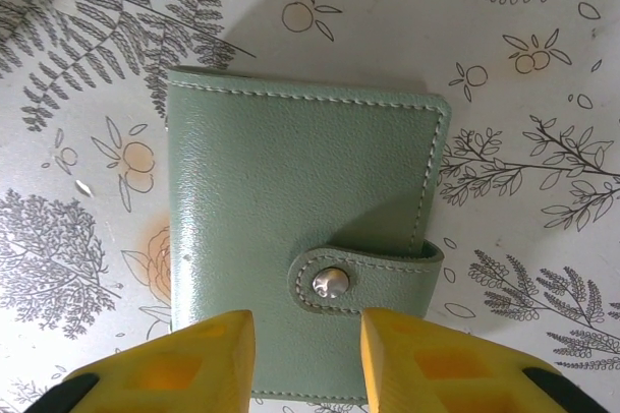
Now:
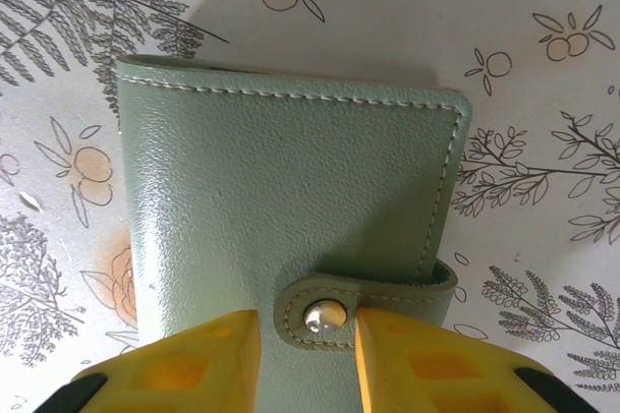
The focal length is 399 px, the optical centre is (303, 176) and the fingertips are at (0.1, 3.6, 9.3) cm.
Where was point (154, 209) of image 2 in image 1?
[192, 189]
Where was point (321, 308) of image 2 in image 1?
[328, 275]
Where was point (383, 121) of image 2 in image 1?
[379, 119]
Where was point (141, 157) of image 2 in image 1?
[184, 146]
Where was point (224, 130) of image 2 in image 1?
[252, 125]
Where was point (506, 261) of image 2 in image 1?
[489, 246]
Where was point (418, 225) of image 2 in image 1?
[409, 207]
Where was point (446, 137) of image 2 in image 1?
[430, 133]
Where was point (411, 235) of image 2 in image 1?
[403, 215]
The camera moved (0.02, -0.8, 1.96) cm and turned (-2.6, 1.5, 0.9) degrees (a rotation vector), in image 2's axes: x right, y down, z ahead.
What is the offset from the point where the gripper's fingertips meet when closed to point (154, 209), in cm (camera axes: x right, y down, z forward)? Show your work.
In image 1: (192, 189)
Lens distortion: small
Without the rotation = (192, 189) rotated by (2.6, -1.5, -0.9) degrees = (181, 173)
Parallax in y = 173 - 209 = -36 px
Pixels from centre = 173 - 176 = -3 px
Depth = (focal length * move down - pixels from centre * move ahead) / parallax = (399 * (-0.8) - (-3) * 1.96) / (-36) = (-319.2 - (-5.88)) / (-36) = -313.32 / (-36) = 8.7 cm
Right of the camera = (x - centre x) * depth / focal length = (154 - 303) * 8.7 / 399 = -3.2 cm
Down from the camera = (y - centre y) * depth / focal length = (209 - 176) * 8.7 / 399 = 0.7 cm
Offset = (right, down, depth) - fingertips = (-3.2, 0.7, 8.7) - (0.1, 3.6, 9.3) = (-3.3, -2.9, -0.6) cm
Between the fingers? no
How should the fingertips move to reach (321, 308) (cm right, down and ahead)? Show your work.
In image 1: (328, 275)
Lens distortion: small
Without the rotation = (328, 275) rotated by (2.6, -1.5, -0.9) degrees = (319, 256)
Parallax in y = 256 - 308 = -52 px
Pixels from centre = 256 - 176 = 80 px
Depth = (focal length * move down - pixels from centre * move ahead) / parallax = (399 * (-0.8) - 80 * 1.96) / (-52) = (-319.2 - 156.8) / (-52) = -476 / (-52) = 9.2 cm
Right of the camera = (x - centre x) * depth / focal length = (321 - 303) * 9.2 / 399 = 0.4 cm
Down from the camera = (y - centre y) * depth / focal length = (308 - 176) * 9.2 / 399 = 3.0 cm
Offset = (right, down, depth) - fingertips = (0.4, 3.0, 9.2) - (0.1, 3.6, 9.3) = (0.3, -0.6, -0.1) cm
Between the fingers? yes
